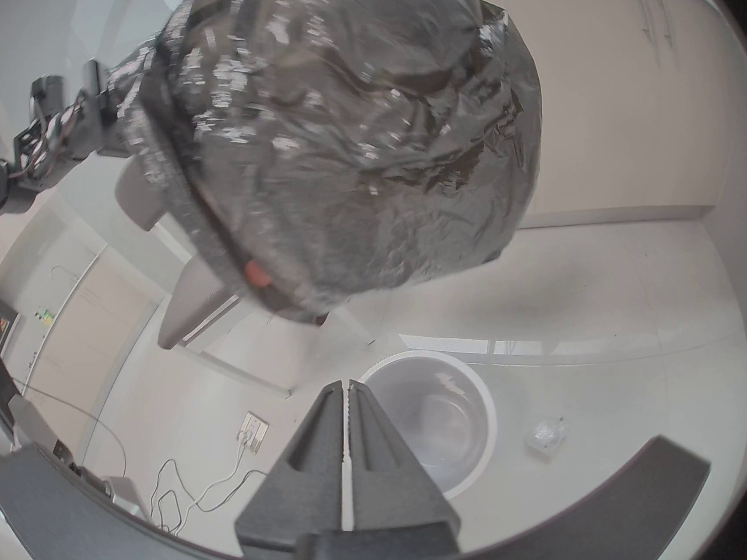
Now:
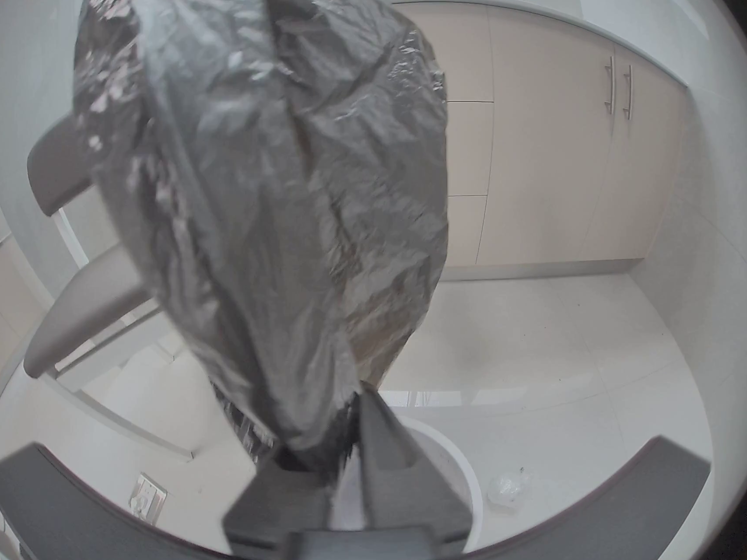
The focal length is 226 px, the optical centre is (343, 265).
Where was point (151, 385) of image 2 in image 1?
[253, 342]
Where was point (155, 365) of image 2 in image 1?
[255, 326]
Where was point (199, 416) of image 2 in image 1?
[294, 362]
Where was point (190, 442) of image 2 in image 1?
[288, 383]
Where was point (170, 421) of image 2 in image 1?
[270, 368]
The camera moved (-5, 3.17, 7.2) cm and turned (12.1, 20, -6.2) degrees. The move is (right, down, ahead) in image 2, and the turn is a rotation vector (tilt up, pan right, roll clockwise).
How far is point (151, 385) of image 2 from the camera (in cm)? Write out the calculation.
In image 1: (253, 342)
Lens distortion: too large to triangulate
Depth by eye ~ 55.6 cm
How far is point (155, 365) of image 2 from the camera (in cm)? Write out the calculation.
In image 1: (255, 326)
Lens distortion: too large to triangulate
Depth by eye ~ 62.5 cm
